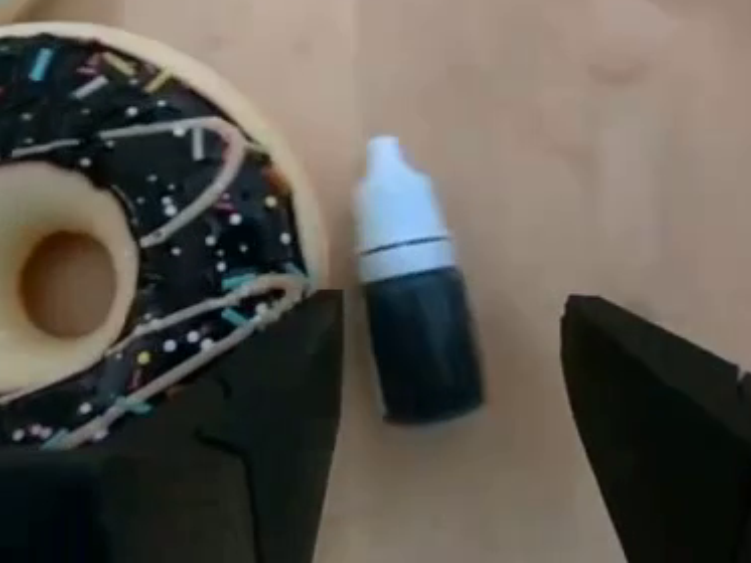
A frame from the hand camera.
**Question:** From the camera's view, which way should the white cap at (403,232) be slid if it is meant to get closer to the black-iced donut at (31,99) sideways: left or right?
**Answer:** Left.

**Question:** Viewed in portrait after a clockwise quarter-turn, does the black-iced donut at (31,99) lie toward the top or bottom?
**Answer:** Top.

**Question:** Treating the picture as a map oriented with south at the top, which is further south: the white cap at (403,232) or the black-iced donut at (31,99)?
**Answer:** The black-iced donut.

